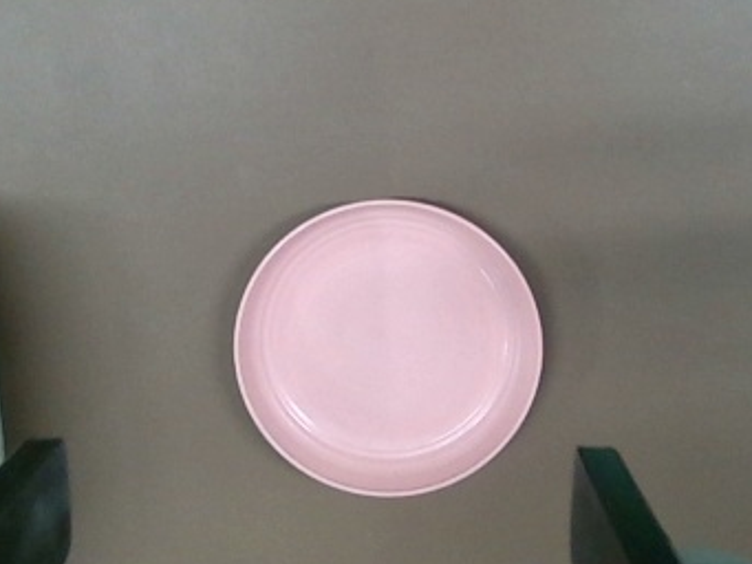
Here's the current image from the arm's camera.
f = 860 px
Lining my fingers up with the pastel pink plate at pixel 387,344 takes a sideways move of seventeen millimetres to the right.
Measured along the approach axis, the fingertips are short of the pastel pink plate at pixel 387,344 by four hundred one millimetres.
